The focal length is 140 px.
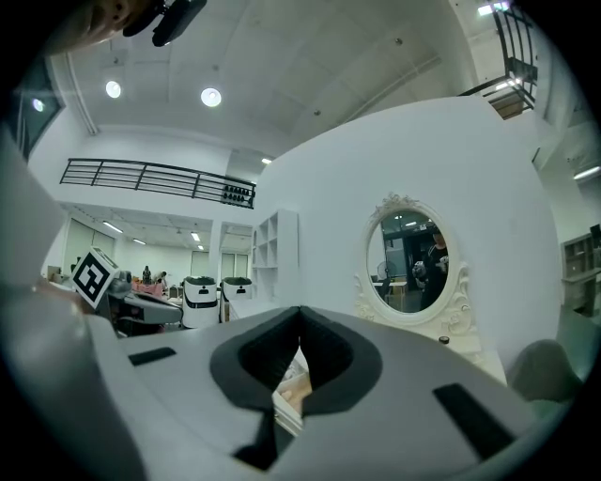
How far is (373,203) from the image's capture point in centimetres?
85.6

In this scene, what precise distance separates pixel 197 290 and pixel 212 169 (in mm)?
3225

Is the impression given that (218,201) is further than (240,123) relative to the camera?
No

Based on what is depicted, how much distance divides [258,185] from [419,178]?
10.506ft

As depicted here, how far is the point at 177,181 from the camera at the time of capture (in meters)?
2.646

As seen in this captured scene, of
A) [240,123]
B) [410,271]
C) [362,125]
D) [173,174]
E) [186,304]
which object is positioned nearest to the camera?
[410,271]

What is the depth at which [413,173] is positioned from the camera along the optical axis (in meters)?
0.636

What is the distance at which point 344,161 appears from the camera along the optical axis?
1116 mm

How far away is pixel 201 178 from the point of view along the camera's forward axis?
3.010 meters

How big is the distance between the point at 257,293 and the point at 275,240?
850 mm

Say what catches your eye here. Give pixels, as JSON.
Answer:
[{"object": "railed mezzanine", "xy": [151, 173]}]

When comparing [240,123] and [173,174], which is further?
[240,123]

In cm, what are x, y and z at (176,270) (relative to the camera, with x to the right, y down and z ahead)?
(-533.3, 137.6, 489.5)

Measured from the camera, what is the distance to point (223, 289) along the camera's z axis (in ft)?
7.560

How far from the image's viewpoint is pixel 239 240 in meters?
4.968

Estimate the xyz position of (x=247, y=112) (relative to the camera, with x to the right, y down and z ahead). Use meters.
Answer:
(-1.544, -3.739, 3.228)

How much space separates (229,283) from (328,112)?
5289 mm

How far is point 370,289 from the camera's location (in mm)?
768
